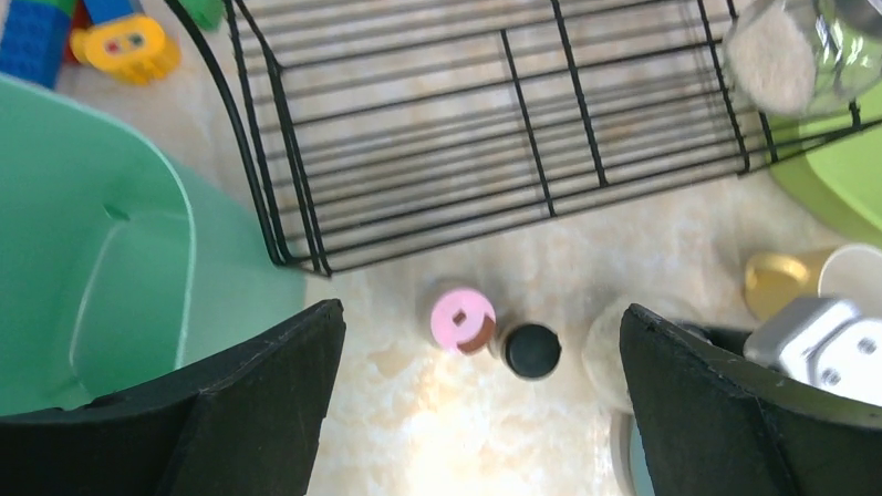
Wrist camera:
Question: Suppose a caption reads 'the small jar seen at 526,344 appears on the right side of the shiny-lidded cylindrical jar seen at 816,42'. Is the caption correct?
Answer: No

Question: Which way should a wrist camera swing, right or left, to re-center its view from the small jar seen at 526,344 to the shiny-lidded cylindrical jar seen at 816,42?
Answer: Right

